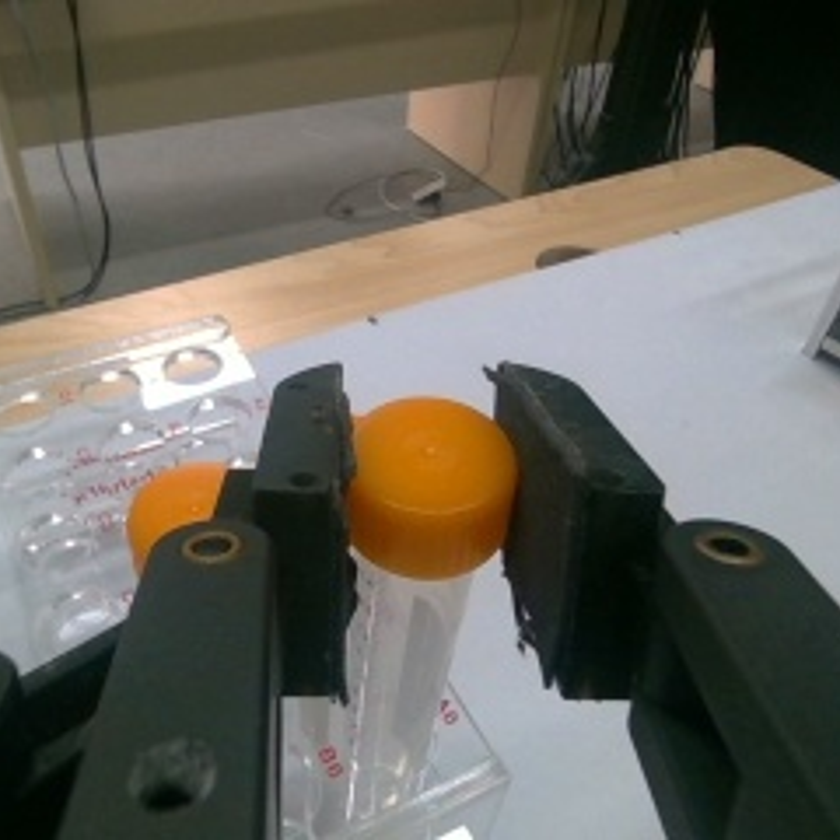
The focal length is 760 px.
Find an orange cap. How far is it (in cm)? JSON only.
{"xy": [176, 498], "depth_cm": 11.4}
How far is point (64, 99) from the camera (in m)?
1.286
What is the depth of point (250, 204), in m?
1.887
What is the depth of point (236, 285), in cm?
41.5
